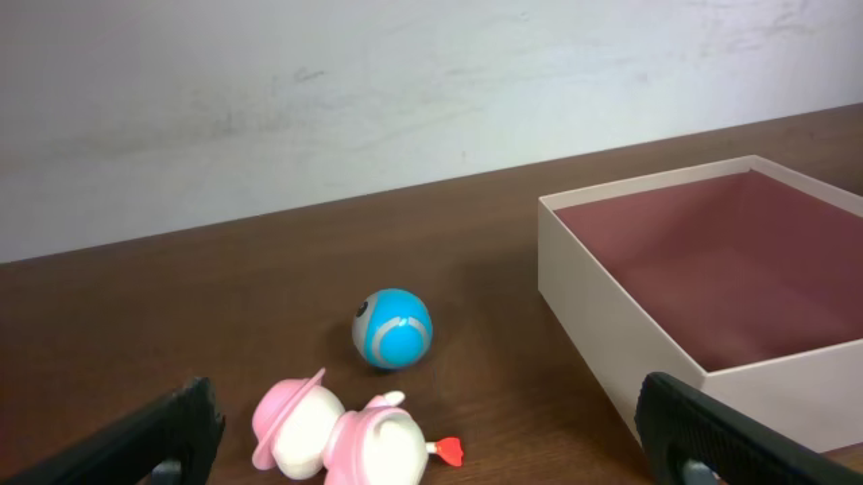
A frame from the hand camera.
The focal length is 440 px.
**Question:** is the blue ball left of the jaws
**Answer:** yes

**Question:** How far in the gripper's pointing direction does the blue ball lie beyond the fingertips in inches? Just the number.
**Answer:** 6.9

